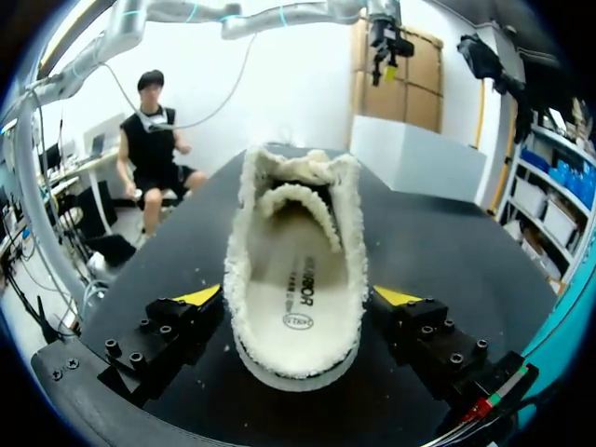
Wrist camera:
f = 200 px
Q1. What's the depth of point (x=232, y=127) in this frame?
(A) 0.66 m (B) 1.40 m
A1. B

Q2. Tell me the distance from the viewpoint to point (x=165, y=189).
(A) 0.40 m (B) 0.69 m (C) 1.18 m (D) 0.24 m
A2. C

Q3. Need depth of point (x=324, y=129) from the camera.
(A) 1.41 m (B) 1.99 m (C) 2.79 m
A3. A

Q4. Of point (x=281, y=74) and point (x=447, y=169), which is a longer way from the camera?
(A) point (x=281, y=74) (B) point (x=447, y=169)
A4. A

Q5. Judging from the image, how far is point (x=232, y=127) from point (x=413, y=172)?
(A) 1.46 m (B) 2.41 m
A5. A

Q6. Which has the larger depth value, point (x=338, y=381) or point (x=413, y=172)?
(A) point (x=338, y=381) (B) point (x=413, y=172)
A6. B

